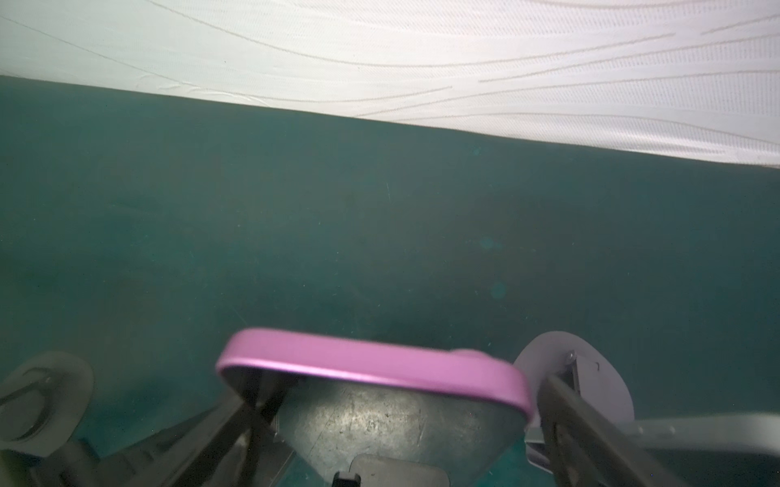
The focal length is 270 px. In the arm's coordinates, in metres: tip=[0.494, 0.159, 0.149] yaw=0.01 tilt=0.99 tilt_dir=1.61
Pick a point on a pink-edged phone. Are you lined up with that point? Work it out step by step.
Pink-edged phone: pixel (371, 358)
Where the gripper would land if lowered vertically: (401, 391)
Offset right in the image: about -0.004 m
Offset up in the image: about 0.003 m
Image right, in the arm's axes = (cos(yaw), sin(yaw)) = (cos(0.01), sin(0.01)) = (1.000, 0.010)
Image up, in the arm's axes = (-sin(yaw), cos(yaw)) = (-0.010, 1.000)
Move = offset right * image right + offset up * image up = -0.004 * (1.000, 0.010) + 0.003 * (-0.010, 1.000) = (-0.004, 0.003) m
New position = tip + move = (0.494, 0.159) + (-0.004, 0.003) = (0.490, 0.162) m
Length of the move = sqrt((-0.004)^2 + 0.003^2) = 0.005 m
Lined up (within 0.02 m)? 0.005 < 0.02, so yes
